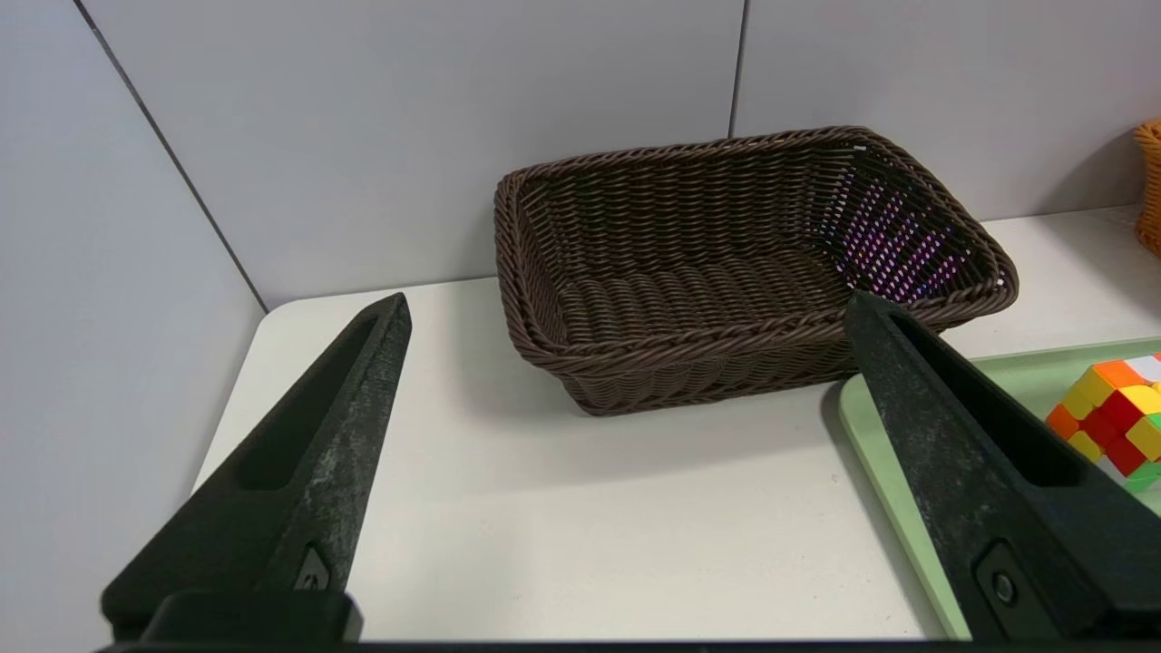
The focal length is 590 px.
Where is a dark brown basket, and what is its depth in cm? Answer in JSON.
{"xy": [725, 263], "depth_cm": 48.7}
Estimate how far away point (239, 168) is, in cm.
42.3
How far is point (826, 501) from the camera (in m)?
0.35
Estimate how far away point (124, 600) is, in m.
0.06
